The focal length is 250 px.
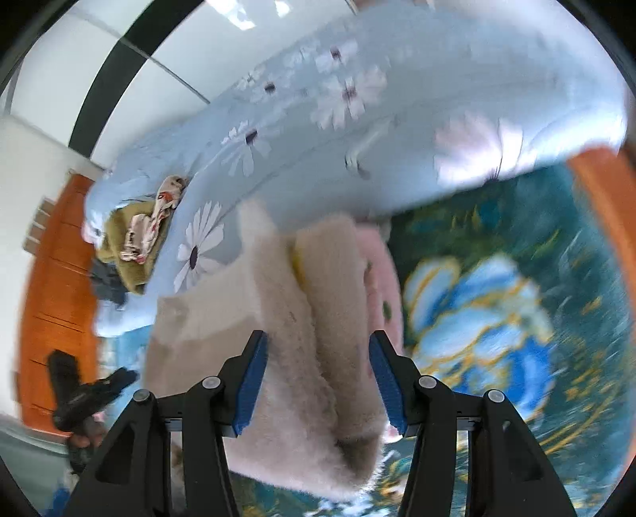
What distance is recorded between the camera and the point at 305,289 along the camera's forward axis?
0.145 meters

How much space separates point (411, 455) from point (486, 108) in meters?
0.368

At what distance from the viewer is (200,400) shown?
2.59 inches

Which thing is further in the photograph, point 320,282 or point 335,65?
point 335,65

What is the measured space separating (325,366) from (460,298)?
154 millimetres

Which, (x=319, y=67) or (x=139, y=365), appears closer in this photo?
(x=319, y=67)

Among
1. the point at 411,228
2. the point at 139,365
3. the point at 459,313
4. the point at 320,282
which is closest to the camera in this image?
the point at 320,282

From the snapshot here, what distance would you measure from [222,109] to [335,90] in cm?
65.4

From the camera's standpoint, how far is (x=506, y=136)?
16.2 centimetres

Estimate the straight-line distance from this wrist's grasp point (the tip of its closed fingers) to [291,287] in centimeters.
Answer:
3.6

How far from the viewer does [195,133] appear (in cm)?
81.7

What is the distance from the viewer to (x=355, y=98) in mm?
293

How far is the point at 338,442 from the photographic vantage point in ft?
0.333

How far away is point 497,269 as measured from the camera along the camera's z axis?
18.7 cm

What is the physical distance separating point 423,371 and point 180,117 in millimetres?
1709

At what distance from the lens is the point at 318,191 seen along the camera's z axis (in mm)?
269

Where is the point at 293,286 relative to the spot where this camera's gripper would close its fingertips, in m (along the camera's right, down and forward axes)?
(-0.015, -0.029, 0.014)

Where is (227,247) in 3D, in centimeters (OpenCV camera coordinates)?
(-13.0, -4.0, 34.0)

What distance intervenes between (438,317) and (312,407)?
6.09 inches

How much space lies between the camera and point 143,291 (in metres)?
0.566

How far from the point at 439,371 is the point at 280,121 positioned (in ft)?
1.496

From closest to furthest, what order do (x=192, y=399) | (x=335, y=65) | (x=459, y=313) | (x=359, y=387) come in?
(x=192, y=399) < (x=359, y=387) < (x=459, y=313) < (x=335, y=65)

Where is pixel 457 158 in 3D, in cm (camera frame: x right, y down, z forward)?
(13.7, -11.3, 19.1)

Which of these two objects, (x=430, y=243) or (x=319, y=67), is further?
(x=319, y=67)

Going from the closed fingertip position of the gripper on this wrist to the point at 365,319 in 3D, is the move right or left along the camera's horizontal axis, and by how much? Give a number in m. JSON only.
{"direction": "right", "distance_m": 0.024}

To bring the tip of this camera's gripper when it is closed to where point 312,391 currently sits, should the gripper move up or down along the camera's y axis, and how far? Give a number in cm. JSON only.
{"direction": "down", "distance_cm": 2.2}

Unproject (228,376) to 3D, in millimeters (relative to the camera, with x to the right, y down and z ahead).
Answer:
(-33, 38, 82)
